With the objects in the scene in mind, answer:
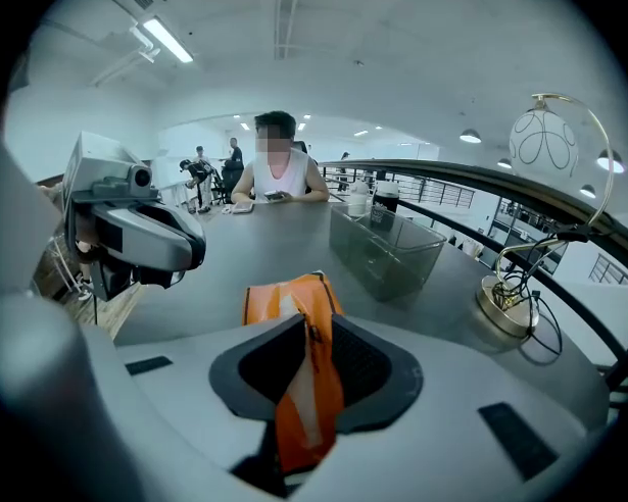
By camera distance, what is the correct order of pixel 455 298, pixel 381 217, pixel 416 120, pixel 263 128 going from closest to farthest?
pixel 455 298 < pixel 381 217 < pixel 263 128 < pixel 416 120

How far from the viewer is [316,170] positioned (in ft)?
2.792

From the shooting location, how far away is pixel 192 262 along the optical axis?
93 millimetres

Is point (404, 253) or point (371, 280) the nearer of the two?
point (404, 253)

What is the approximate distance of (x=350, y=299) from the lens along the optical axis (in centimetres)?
23.0

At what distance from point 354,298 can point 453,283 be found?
228 millimetres

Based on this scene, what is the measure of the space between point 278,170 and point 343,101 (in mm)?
3312

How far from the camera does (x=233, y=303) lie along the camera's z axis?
21.2 centimetres

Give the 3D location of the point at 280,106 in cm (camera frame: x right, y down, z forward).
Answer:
(-74.7, -309.5, 252.2)

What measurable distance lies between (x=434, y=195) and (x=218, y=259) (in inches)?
220.06

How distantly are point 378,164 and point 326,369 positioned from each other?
1091 millimetres

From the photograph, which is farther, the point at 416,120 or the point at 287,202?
the point at 416,120

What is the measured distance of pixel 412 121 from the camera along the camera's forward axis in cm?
273.0

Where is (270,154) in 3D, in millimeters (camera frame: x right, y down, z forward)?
(-236, -511, 722)

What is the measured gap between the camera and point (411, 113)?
252.2cm

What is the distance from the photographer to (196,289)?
22.9 cm

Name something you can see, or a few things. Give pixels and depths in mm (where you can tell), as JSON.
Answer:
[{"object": "box", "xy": [388, 253], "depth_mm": 188}, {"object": "lamp", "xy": [544, 139]}]

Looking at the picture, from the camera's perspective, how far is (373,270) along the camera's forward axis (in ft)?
0.736
